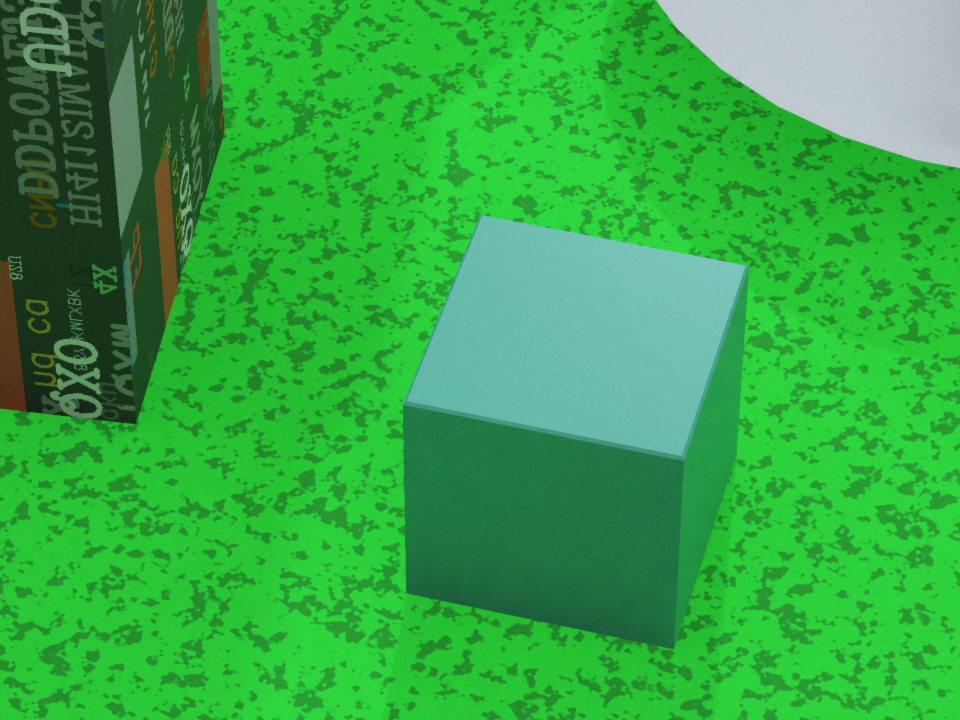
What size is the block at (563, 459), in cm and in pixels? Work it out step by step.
Actual size ≈ 7.2 cm
Edges: (530, 618), (609, 240)
Size in pixels = sqrt((609 - 530)^2 + (618 - 240)^2) = 386 px
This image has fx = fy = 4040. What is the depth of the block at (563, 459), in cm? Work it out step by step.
Distance = focal length * actual size / size in pixels = 4040 * 7.2 / 386 = 75.4 cm
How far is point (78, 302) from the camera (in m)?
0.770
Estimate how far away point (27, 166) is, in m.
0.747
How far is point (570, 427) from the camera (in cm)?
72.0
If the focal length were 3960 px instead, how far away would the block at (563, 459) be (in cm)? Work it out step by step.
Distance = focal length * actual size / size in pixels = 3960 * 7.2 / 386 = 73.9 cm
